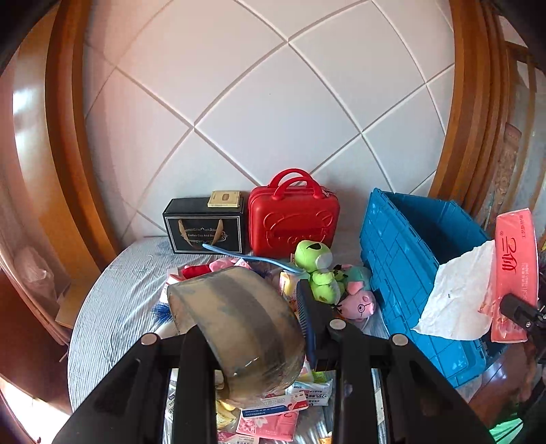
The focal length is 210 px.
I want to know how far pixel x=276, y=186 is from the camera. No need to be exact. 666 mm
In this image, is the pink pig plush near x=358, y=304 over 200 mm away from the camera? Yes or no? Yes
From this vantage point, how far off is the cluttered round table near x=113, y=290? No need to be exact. 565 mm
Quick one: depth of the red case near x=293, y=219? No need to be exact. 646 mm
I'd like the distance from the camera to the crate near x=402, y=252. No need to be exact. 422 mm
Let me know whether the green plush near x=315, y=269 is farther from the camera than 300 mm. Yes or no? Yes
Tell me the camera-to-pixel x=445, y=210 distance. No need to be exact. 616 mm
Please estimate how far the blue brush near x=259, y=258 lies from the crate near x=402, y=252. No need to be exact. 368 mm
